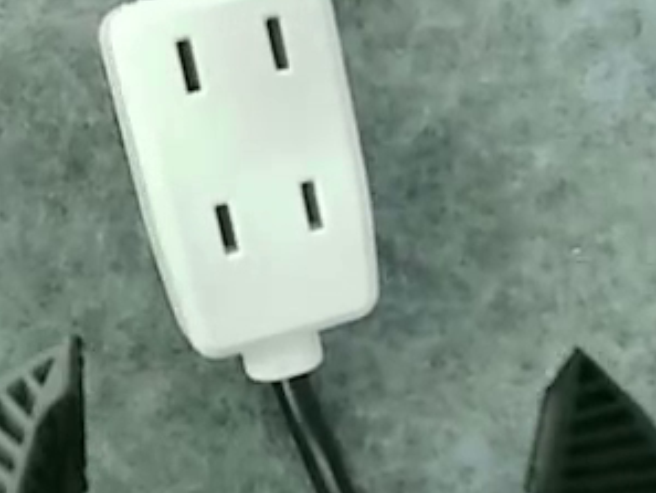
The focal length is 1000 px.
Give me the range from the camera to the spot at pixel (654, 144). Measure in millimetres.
169

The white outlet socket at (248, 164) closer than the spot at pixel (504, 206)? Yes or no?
yes

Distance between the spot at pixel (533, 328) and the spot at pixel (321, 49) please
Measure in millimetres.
61

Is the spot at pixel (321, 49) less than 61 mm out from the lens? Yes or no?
no

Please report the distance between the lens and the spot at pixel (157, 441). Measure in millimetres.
148

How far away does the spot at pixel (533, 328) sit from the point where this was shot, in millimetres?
164

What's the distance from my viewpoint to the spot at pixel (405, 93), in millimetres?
158

